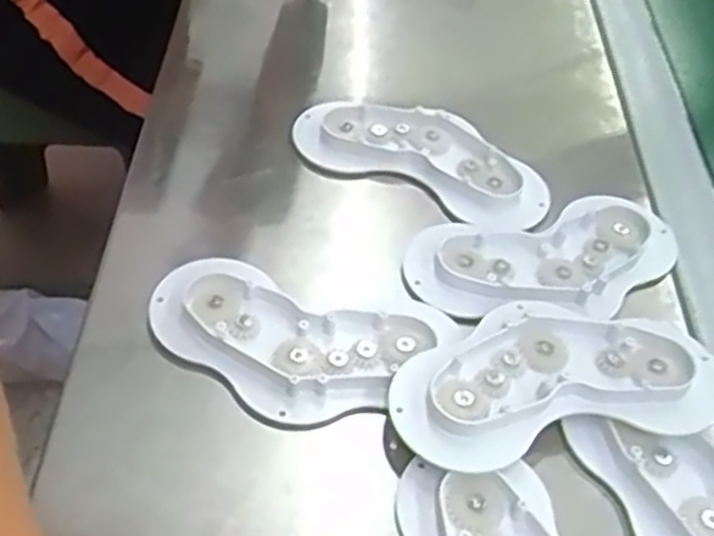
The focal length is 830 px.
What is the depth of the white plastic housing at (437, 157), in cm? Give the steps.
Opposite edges: (302, 112), (550, 203)
Physical size ~ 15.4 cm
Size in the image = sqrt((550 - 302)**2 + (203 - 112)**2) = 264 px
Distance = focal length * physical size / size in the image = 830 * 15.4 / 264 = 48.4 cm
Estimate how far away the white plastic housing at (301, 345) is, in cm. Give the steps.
Opposite edges: (169, 273), (455, 339)
Physical size ~ 13.7 cm
Size in the image = sqrt((455 - 169)**2 + (339 - 273)**2) = 294 px
Distance = focal length * physical size / size in the image = 830 * 13.7 / 294 = 38.7 cm
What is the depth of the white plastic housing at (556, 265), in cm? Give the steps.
Opposite edges: (403, 256), (676, 256)
Physical size ~ 14.3 cm
Size in the image = 676 - 403 = 273 px
Distance = focal length * physical size / size in the image = 830 * 14.3 / 273 = 43.5 cm
